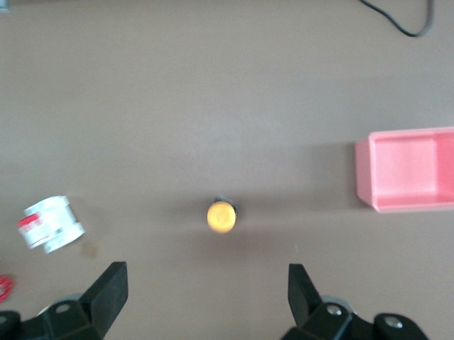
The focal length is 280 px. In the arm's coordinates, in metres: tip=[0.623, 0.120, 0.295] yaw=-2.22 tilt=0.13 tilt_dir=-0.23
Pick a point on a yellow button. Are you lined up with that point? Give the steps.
Yellow button: pixel (221, 216)
Spot straight below the gripper: (227, 214)
Offset right in the picture ≈ -0.009 m
Offset up in the picture ≈ -0.002 m
Picture right, in the arm's axes = (cos(yaw), sin(yaw)) = (cos(-2.22), sin(-2.22)) = (-0.605, -0.797)
Picture up, in the arm's axes = (-sin(yaw), cos(yaw)) = (0.797, -0.605)
Move = offset right × picture right + offset up × picture up = -0.009 × (-0.605, -0.797) + (-0.002) × (0.797, -0.605) = (0.004, 0.008) m
New position = tip + move = (0.623, 0.120) + (0.004, 0.008) = (0.627, 0.128) m
Length of the move = √(0.004² + 0.008²) = 0.009 m
Lined up (within 0.02 m)? 0.009 < 0.02, so yes
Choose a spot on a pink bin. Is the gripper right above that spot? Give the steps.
Pink bin: pixel (404, 166)
Spot straight below the gripper: (227, 214)
Offset right in the picture ≈ 0.289 m
Offset up in the picture ≈ 0.062 m
Picture right, in the arm's axes = (cos(yaw), sin(yaw)) = (cos(-2.22), sin(-2.22)) = (-0.605, -0.797)
Picture up, in the arm's axes = (-sin(yaw), cos(yaw)) = (0.797, -0.605)
Move = offset right × picture right + offset up × picture up = 0.289 × (-0.605, -0.797) + 0.062 × (0.797, -0.605) = (-0.125, -0.268) m
New position = tip + move = (0.623, 0.120) + (-0.125, -0.268) = (0.498, -0.148) m
Length of the move = √((-0.125)² + (-0.268)²) = 0.296 m
Lined up (within 0.02 m)? 0.296 ≥ 0.02, so no
